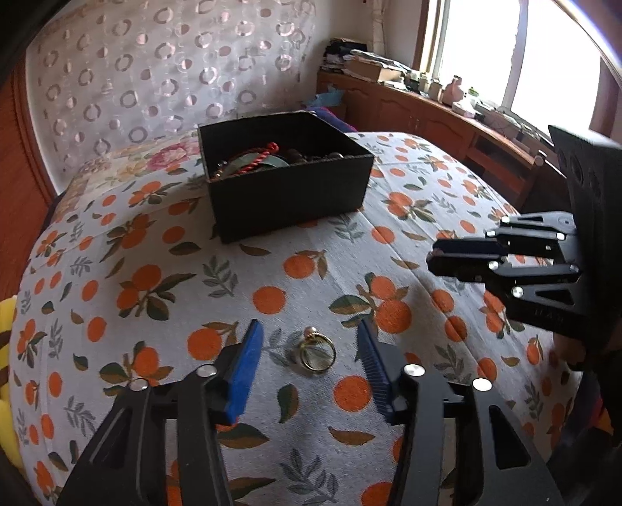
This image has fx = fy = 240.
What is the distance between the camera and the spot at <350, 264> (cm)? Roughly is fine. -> about 17 centimetres
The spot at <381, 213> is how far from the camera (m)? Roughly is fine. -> about 0.21 metres
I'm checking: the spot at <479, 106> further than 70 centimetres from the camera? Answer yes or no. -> yes
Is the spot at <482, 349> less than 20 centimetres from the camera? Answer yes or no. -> yes
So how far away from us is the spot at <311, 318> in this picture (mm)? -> about 144 millimetres
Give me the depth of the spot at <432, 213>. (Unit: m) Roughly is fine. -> about 0.23 metres
